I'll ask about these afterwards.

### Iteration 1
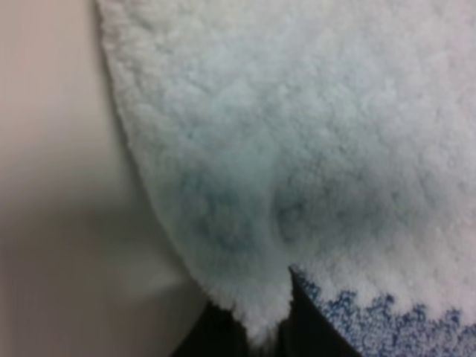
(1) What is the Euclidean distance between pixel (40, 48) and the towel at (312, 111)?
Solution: ~5.7 centimeters

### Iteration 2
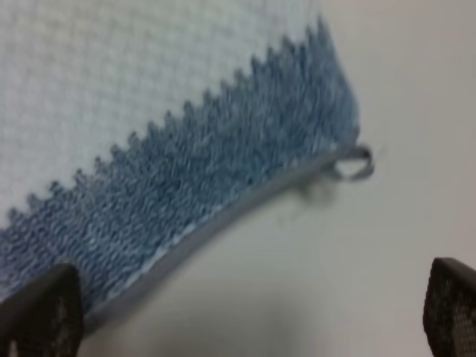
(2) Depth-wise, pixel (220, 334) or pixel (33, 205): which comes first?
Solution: Pixel (33, 205)
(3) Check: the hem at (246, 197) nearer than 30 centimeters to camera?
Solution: Yes
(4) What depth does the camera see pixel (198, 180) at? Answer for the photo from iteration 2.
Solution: ~17.7 centimeters
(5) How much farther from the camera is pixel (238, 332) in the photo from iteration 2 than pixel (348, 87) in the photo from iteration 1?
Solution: 13.6 centimeters
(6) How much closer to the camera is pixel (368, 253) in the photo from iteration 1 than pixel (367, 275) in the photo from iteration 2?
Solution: 14.7 centimeters
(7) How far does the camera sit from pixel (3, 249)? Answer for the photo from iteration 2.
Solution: ~15.5 centimeters
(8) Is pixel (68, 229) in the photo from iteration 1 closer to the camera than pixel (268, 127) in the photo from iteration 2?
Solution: Yes
